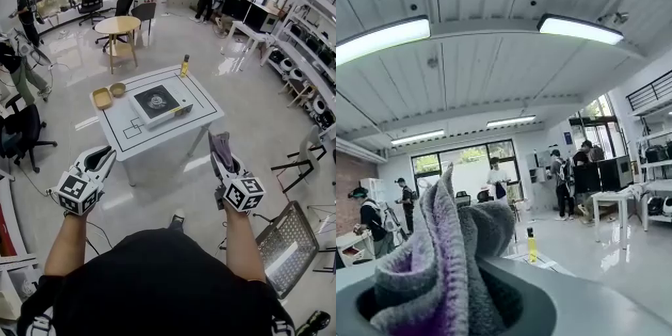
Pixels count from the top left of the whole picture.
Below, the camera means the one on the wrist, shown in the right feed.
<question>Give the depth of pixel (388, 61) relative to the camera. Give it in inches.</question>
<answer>56.3 in</answer>
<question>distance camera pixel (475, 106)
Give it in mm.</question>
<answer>3426 mm</answer>
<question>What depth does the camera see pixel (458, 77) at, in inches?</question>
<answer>92.2 in</answer>
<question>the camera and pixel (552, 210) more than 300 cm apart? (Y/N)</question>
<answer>Y</answer>
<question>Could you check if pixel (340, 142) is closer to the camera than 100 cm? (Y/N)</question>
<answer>N</answer>
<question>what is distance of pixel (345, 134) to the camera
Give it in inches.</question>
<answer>94.7 in</answer>
